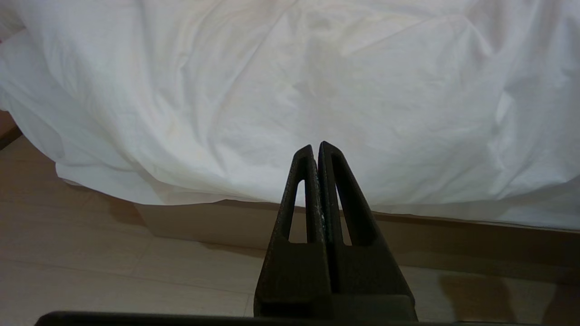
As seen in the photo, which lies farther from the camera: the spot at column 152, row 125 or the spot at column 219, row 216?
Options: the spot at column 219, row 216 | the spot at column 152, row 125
the spot at column 219, row 216
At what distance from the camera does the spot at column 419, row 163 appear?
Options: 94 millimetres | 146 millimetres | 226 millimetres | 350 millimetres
350 millimetres
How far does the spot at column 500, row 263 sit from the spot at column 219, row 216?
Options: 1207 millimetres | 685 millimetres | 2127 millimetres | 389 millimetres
685 millimetres
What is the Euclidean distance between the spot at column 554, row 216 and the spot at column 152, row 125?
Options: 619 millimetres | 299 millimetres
619 millimetres
